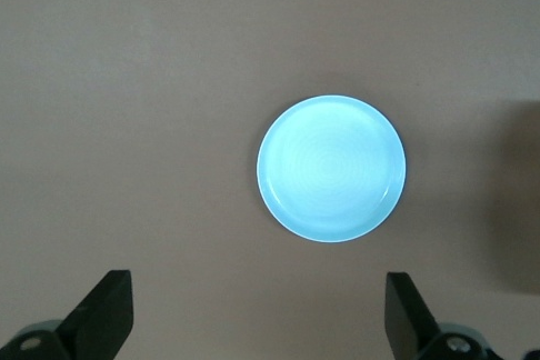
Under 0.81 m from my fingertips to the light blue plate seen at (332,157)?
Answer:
Yes
